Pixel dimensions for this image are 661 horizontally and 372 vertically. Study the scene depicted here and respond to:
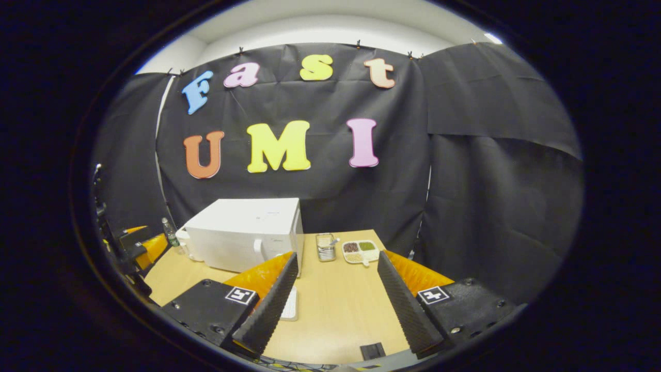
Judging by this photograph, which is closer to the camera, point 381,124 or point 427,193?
point 381,124

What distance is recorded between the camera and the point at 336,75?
30.36 inches

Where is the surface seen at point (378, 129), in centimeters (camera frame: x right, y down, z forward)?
(25.9, -39.6, 86.1)

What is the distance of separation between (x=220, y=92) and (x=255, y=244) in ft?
3.332

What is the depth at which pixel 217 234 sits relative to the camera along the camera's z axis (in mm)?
426

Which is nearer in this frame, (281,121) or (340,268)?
(340,268)

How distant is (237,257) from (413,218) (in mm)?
1056

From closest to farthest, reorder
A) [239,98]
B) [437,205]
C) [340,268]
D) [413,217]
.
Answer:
[340,268]
[239,98]
[437,205]
[413,217]

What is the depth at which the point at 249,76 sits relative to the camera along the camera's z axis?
0.676 metres

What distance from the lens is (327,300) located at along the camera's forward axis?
42.4 centimetres

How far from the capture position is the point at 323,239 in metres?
0.719

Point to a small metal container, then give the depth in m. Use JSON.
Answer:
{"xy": [325, 247], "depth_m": 0.665}

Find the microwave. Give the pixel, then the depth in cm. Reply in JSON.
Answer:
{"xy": [237, 238], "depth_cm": 43.4}

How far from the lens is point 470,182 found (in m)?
0.639

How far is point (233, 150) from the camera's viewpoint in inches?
31.20

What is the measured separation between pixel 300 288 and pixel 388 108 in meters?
1.103

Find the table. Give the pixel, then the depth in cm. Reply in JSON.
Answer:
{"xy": [340, 310], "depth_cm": 38.1}

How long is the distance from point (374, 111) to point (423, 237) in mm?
1016

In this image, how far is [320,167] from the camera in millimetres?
904

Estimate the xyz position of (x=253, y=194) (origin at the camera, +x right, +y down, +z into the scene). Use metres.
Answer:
(-0.471, 0.028, 0.888)
